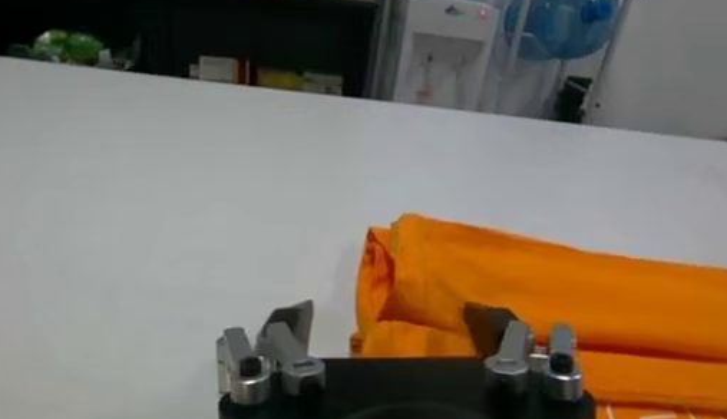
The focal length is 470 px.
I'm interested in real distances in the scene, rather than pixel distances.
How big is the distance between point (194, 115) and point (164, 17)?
4.815ft

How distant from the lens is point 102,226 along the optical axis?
0.28 metres

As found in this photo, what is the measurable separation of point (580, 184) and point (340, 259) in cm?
27.0

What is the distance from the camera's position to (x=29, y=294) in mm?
221

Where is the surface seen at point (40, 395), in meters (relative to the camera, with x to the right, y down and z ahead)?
(-0.122, 0.070, 0.178)

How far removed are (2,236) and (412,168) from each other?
289 mm

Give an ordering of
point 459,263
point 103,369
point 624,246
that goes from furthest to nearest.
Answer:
point 624,246 > point 459,263 > point 103,369

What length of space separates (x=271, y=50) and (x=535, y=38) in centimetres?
94.4

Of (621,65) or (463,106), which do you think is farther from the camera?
(621,65)

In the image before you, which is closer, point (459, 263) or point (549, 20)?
point (459, 263)

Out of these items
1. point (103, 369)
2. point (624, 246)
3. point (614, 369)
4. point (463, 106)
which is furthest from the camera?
point (463, 106)

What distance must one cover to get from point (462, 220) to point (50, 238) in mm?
257

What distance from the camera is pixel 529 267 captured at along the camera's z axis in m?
0.27

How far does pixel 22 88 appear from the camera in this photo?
451 millimetres

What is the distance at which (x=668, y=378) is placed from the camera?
8.55 inches

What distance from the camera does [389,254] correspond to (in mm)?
254

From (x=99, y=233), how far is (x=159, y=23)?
1.68 meters

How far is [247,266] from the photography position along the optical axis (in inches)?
10.30

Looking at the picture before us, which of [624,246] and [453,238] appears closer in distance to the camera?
[453,238]

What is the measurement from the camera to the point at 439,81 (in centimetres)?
154.2

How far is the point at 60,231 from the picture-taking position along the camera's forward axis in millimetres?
265

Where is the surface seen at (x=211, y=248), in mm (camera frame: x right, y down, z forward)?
(-87, 22, 271)

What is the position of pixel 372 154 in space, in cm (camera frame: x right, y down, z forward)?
(0.8, -5.0, 42.8)
